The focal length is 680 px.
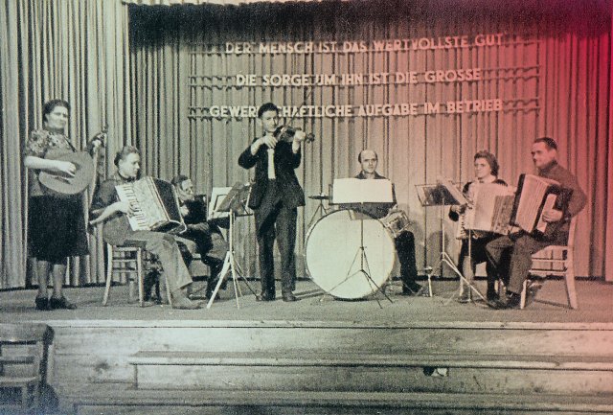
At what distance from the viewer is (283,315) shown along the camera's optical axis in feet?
17.5

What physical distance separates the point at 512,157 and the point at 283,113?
270cm

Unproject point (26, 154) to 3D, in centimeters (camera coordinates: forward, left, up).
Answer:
(561, 229, 43)

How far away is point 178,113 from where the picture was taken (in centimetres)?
816

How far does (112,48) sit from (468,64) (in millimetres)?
4019

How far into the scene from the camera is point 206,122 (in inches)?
321

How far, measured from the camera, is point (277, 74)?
8070mm

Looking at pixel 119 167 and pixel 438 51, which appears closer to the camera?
pixel 119 167

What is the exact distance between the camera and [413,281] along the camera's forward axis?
6.91m

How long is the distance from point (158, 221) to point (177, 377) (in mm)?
1524

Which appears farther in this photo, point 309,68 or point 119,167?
point 309,68

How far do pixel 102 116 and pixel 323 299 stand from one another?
333 cm

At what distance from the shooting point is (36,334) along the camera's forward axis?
5.05 meters

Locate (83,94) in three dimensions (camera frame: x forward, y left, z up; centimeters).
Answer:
(753, 245, 124)

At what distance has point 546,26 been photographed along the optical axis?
766 cm

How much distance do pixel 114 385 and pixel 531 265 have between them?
11.3 ft

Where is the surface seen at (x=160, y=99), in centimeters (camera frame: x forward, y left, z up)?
(812, 173, 128)

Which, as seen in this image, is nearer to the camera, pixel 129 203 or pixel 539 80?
pixel 129 203

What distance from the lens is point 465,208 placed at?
6051 mm

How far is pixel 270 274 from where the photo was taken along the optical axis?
6.18 meters

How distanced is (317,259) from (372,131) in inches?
95.8
